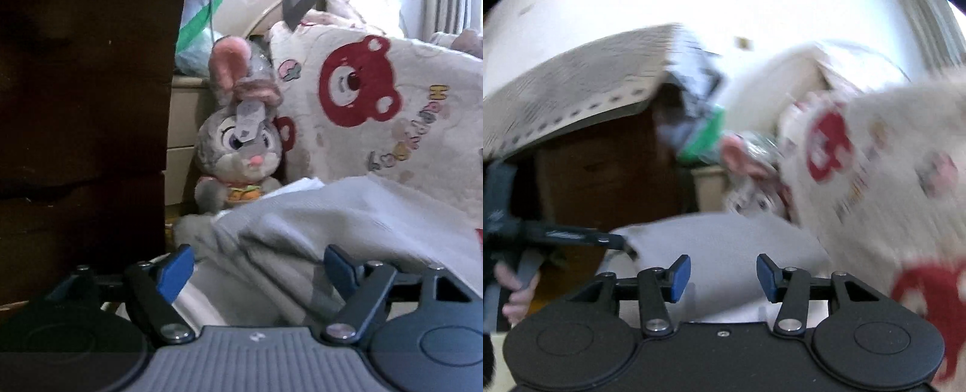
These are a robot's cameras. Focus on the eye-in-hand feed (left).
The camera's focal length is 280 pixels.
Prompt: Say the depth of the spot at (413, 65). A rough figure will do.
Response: 47 cm

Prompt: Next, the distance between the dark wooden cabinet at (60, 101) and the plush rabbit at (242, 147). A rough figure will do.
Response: 36 cm

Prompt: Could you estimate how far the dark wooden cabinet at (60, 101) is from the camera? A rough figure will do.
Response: 25 cm

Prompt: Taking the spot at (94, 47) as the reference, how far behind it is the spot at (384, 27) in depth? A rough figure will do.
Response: 76 cm

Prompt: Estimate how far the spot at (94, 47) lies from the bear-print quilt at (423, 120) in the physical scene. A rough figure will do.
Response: 56 cm

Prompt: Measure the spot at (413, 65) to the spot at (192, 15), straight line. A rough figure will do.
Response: 47 cm

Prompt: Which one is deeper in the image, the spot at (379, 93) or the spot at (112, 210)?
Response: the spot at (379, 93)

